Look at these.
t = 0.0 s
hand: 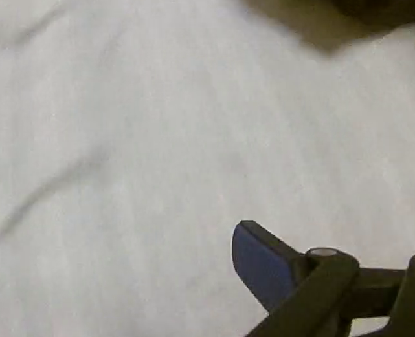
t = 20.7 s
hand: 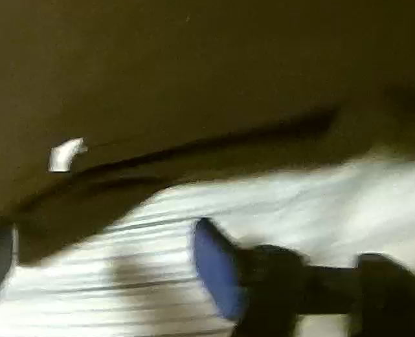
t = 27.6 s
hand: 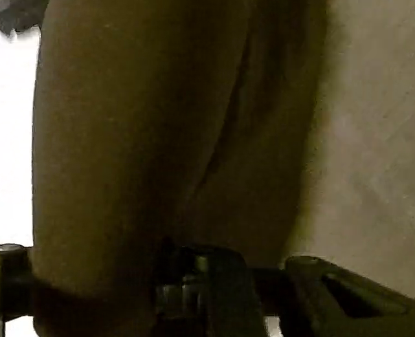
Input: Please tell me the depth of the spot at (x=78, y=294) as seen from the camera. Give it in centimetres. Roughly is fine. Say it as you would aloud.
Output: ten centimetres
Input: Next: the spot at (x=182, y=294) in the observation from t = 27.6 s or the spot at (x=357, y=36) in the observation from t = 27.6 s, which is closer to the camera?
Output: the spot at (x=182, y=294) in the observation from t = 27.6 s
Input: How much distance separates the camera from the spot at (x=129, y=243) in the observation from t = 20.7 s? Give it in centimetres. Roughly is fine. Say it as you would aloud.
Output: twenty-one centimetres
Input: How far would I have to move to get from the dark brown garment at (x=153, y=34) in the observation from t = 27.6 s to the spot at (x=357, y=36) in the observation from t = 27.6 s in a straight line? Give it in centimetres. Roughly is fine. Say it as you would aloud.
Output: thirty-three centimetres
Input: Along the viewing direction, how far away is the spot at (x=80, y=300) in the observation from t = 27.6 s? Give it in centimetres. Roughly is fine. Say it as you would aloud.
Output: ten centimetres
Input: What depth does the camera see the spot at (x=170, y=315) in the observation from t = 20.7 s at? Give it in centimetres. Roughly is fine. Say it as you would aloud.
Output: twenty centimetres
